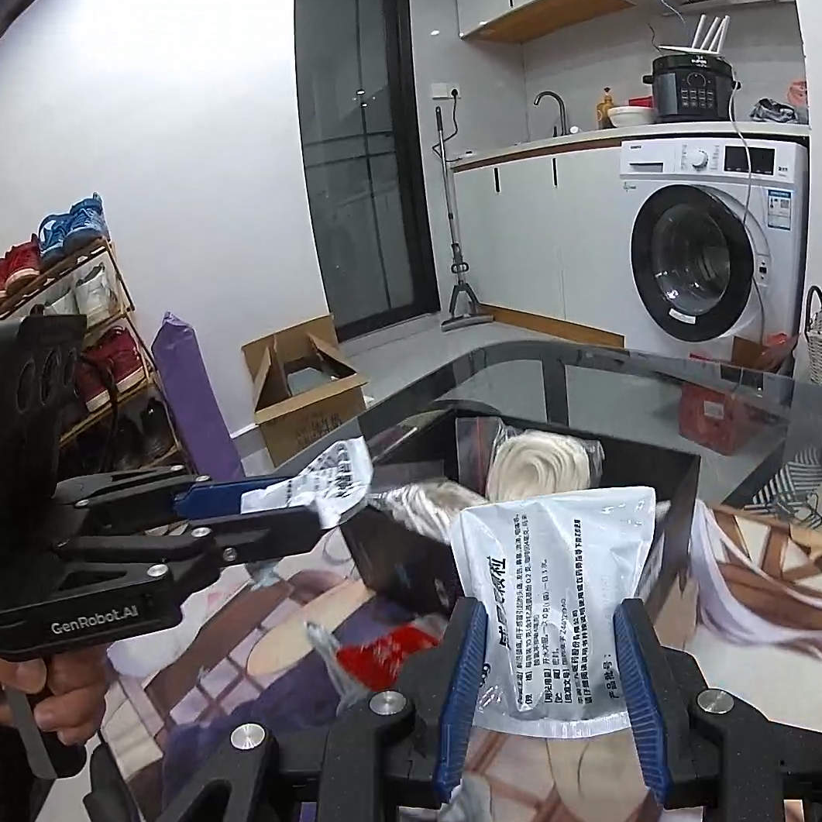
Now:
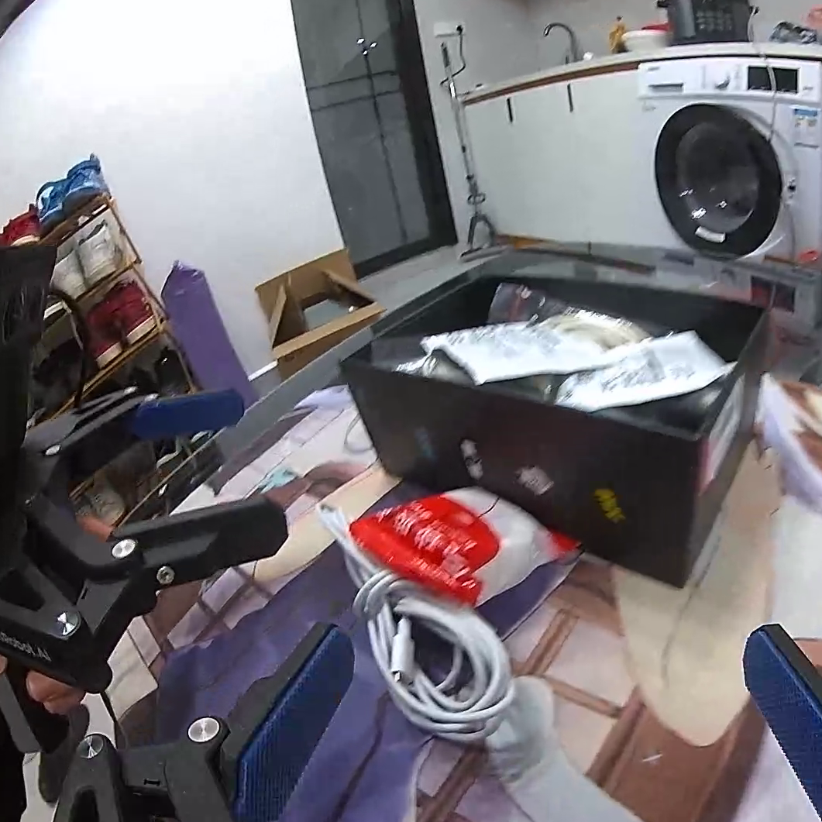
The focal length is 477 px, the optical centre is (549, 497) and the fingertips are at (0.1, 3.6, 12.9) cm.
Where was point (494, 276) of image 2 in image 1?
[464, 410]
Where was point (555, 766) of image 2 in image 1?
out of view
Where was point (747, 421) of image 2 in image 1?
[676, 554]
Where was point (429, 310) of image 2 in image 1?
[408, 441]
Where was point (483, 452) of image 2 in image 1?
[451, 587]
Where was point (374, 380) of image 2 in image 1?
[360, 521]
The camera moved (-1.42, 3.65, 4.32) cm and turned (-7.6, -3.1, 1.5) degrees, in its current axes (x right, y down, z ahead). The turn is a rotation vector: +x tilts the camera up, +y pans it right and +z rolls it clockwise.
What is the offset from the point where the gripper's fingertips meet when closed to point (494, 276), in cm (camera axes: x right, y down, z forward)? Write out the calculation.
Same point in image 1: (464, 410)
Lens distortion: too large to triangulate
Estimated depth ≈ 27.0 cm
Right of the camera ≈ -3.4 cm
Down from the camera ≈ -13.6 cm
Offset = (right, down, depth) − fingertips = (-3.4, -13.6, 27.0) − (0.1, 3.6, 12.9) = (-3.5, -17.2, 14.1) cm
Between the fingers? no
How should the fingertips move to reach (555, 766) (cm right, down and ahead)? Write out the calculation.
Same point in image 1: out of view, so can't triangulate
Estimated depth ≈ 13.6 cm
Right of the camera ≈ 0.2 cm
Down from the camera ≈ 8.6 cm
Offset = (right, down, depth) − fingertips = (0.2, 8.6, 13.6) − (0.1, 3.6, 12.9) = (0.1, 5.0, 0.7) cm
Between the fingers? no
